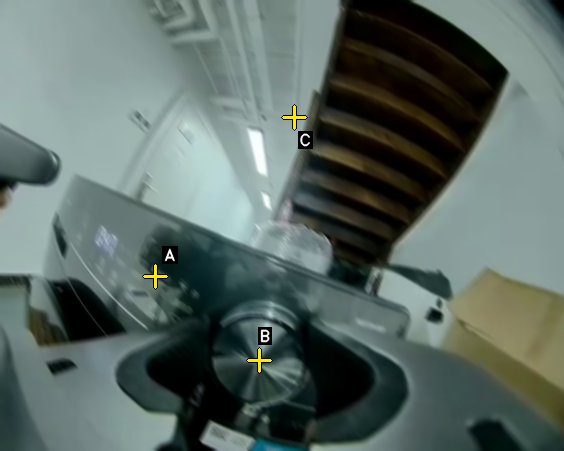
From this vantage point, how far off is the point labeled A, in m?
0.10 metres
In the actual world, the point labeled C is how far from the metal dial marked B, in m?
2.09 metres
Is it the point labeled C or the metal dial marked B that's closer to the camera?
the metal dial marked B
